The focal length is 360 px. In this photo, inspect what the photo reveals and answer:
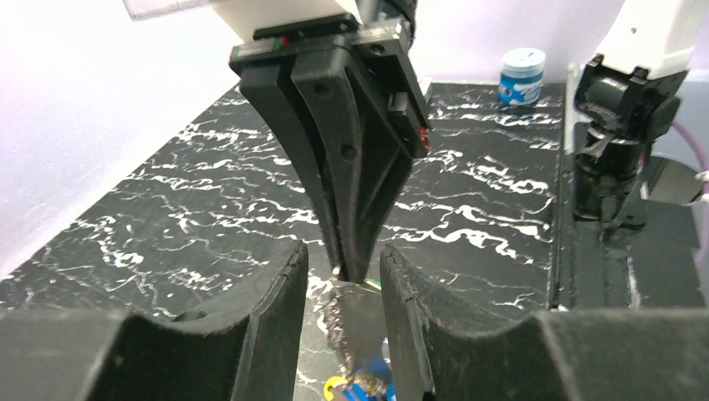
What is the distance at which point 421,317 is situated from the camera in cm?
7.2

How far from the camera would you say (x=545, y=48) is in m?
0.643

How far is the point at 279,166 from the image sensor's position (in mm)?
602

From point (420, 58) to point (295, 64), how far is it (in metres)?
0.664

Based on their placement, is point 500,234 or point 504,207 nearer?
point 500,234

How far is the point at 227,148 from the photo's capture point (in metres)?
0.674

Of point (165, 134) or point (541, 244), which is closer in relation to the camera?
point (541, 244)

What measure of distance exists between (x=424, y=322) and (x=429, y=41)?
74.0 cm

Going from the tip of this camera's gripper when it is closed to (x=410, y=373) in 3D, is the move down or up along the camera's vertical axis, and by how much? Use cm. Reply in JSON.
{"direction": "down", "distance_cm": 2.0}

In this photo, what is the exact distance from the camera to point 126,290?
1.528ft

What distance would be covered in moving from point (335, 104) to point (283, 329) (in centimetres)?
9.0

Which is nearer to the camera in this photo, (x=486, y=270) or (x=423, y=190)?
(x=486, y=270)

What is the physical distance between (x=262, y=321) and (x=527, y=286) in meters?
0.367

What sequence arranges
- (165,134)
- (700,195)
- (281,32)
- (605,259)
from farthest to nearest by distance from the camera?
(165,134) > (700,195) > (605,259) > (281,32)

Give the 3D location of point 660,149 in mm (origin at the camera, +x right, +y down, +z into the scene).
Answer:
(419, -74, 479)

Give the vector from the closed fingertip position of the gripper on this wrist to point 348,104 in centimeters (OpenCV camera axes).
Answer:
(0.2, -5.8, -0.4)

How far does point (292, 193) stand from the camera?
54.8 centimetres

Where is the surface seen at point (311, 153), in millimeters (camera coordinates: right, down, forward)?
(-17, -24, 170)

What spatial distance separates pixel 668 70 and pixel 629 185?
0.139 m

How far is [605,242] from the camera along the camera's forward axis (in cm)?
39.4

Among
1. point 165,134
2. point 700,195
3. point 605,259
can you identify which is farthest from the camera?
point 165,134

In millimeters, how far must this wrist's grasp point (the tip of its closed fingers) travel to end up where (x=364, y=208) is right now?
46

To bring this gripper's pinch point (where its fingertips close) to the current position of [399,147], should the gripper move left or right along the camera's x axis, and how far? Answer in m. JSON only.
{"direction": "right", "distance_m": 0.030}

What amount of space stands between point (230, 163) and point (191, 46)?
32.0cm

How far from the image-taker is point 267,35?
15.2 centimetres

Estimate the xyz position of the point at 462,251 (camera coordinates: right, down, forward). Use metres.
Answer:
(0.133, 0.055, 0.417)

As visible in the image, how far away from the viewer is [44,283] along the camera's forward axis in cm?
50.2
